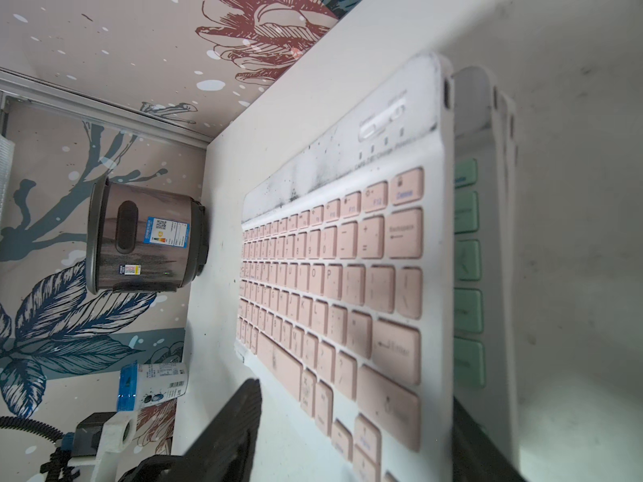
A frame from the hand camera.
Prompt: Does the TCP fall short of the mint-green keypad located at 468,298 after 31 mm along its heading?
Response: No.

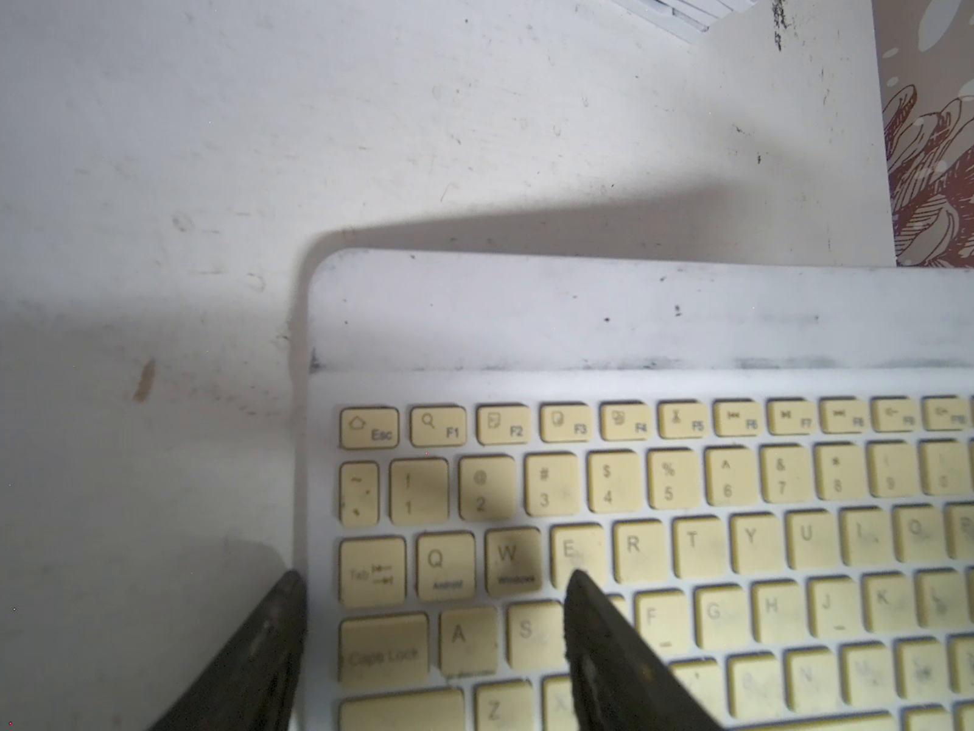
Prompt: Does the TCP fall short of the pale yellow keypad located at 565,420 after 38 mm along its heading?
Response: No.

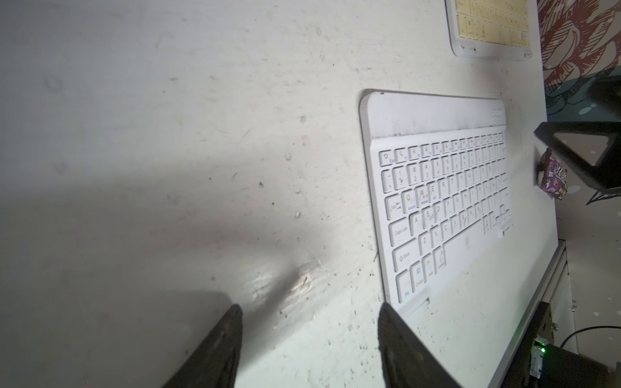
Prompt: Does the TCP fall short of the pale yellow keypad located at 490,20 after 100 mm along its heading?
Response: Yes.

